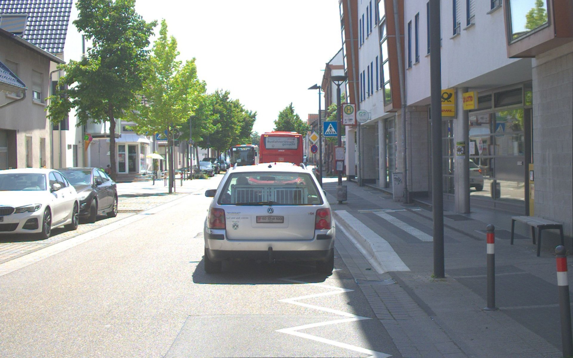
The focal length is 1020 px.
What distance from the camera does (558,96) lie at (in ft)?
51.5

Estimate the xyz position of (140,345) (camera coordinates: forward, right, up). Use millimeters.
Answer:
(8482, -1195, -1401)

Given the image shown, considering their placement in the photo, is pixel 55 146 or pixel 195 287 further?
pixel 55 146

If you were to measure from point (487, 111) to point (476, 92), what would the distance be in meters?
4.92

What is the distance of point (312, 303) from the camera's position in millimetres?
11046

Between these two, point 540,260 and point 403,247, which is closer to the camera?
point 540,260

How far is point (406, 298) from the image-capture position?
1156 cm

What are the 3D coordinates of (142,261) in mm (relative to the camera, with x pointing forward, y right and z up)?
(15731, -2186, -1316)

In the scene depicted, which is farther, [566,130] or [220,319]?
[566,130]

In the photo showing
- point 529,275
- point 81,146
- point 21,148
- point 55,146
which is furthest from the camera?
point 81,146

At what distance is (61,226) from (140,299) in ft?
35.0

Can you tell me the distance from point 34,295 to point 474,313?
511cm

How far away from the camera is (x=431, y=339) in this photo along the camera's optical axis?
29.3 ft

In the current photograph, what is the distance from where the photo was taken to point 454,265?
46.4ft

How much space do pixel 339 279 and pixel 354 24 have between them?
1627 inches

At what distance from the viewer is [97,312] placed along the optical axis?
409 inches

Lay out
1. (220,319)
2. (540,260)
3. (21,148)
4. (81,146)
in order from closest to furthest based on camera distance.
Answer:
(220,319)
(540,260)
(21,148)
(81,146)

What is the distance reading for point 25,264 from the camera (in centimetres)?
1615

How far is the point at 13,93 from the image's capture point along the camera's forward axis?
1437 inches

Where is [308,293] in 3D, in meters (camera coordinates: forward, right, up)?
(11.69, 0.27, -1.34)

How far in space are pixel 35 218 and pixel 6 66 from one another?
14964 mm

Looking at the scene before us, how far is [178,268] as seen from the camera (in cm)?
1454

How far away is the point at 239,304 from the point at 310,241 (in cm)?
200
